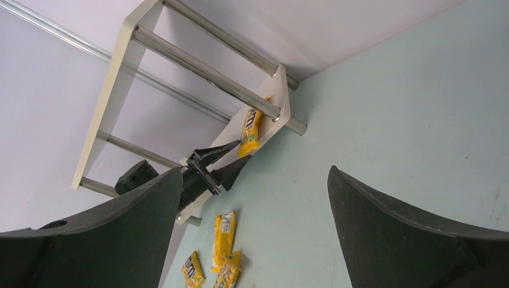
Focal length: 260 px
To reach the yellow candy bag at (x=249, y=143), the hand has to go left.
